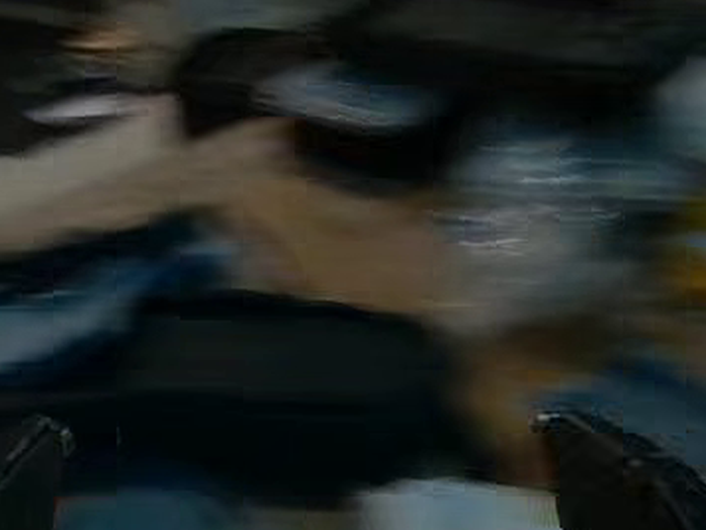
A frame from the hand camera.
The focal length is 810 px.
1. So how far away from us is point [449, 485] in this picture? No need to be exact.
Around 25 cm.
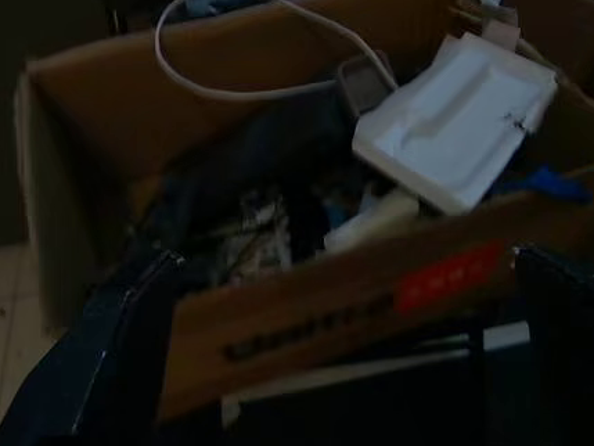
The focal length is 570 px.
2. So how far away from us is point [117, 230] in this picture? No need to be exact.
Around 60 cm.
